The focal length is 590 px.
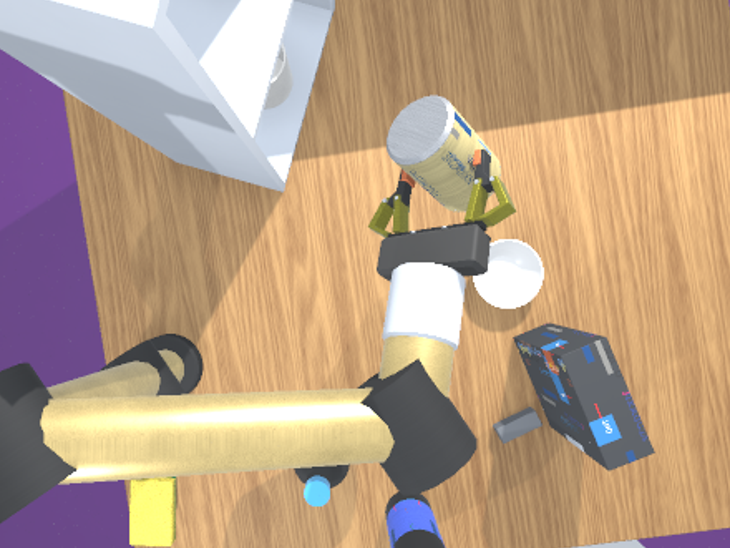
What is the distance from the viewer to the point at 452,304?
0.53 metres

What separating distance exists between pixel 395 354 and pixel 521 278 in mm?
511

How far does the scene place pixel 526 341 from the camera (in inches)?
35.88

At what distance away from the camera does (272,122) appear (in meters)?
0.95

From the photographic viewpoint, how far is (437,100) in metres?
0.57

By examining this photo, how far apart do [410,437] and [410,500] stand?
1.643 feet

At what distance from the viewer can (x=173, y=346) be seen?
36.45 inches

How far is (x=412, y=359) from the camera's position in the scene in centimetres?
50.8

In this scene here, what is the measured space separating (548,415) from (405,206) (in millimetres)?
516

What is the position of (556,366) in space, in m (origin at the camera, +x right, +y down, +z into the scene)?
(0.252, 0.122, 0.797)

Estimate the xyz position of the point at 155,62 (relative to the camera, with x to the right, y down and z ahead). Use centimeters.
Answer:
(-13.6, -13.8, 38.1)

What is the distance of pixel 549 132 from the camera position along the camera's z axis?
3.208 ft

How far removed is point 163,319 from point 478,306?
0.52 metres

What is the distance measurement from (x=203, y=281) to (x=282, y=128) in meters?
0.28

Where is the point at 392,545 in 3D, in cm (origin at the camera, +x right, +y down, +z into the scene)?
(3.9, 38.4, 83.2)

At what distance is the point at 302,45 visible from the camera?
953mm

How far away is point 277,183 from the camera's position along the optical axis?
88.1 cm
